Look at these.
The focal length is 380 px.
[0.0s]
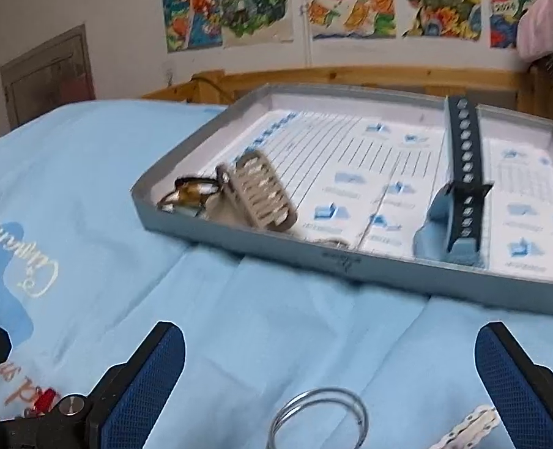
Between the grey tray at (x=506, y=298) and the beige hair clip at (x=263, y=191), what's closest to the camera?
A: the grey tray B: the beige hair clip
A: the grey tray
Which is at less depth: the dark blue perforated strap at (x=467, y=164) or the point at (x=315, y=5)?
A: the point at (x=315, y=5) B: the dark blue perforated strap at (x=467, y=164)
B: the dark blue perforated strap at (x=467, y=164)
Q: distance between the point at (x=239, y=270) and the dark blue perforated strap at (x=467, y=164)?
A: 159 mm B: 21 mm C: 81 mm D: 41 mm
A: 159 mm
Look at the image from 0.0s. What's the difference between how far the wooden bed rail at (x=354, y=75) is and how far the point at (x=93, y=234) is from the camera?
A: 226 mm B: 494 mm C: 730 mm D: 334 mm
C: 730 mm
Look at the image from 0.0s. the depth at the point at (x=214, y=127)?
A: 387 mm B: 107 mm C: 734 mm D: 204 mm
A: 387 mm
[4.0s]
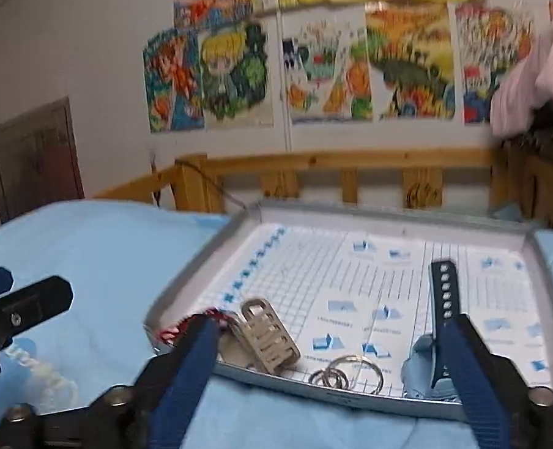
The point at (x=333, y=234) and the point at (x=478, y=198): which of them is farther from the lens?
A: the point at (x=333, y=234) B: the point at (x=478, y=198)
B: the point at (x=478, y=198)
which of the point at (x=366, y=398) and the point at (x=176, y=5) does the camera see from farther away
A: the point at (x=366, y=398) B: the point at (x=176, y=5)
B: the point at (x=176, y=5)
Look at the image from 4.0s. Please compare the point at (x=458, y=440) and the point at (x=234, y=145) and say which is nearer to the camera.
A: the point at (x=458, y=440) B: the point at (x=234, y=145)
A: the point at (x=458, y=440)
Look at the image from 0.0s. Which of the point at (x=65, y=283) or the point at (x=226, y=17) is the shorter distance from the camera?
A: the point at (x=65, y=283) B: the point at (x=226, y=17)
A: the point at (x=65, y=283)
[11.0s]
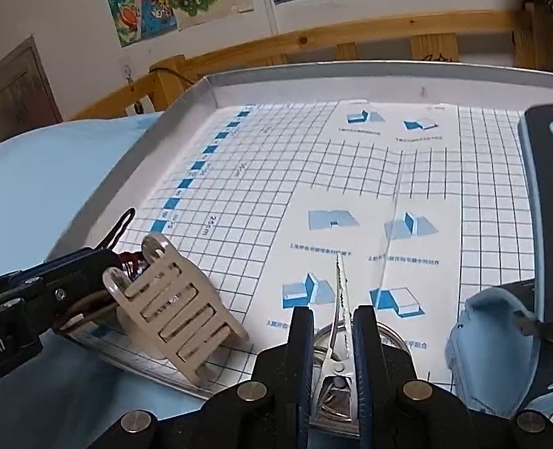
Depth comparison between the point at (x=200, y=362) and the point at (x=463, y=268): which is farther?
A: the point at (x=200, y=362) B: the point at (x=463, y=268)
B: the point at (x=463, y=268)
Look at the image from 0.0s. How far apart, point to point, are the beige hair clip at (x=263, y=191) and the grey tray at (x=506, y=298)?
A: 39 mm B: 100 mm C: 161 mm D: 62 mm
C: 161 mm
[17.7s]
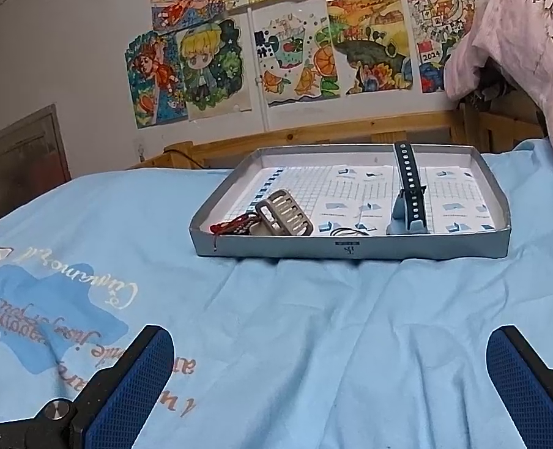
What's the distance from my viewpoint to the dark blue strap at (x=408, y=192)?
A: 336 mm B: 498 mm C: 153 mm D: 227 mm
A: 336 mm
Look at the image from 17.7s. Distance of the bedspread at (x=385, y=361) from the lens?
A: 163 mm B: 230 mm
B: 230 mm
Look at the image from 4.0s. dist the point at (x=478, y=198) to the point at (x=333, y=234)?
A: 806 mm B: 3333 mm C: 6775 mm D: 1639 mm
A: 806 mm
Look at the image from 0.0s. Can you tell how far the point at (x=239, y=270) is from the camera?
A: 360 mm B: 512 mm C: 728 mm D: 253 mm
D: 253 mm
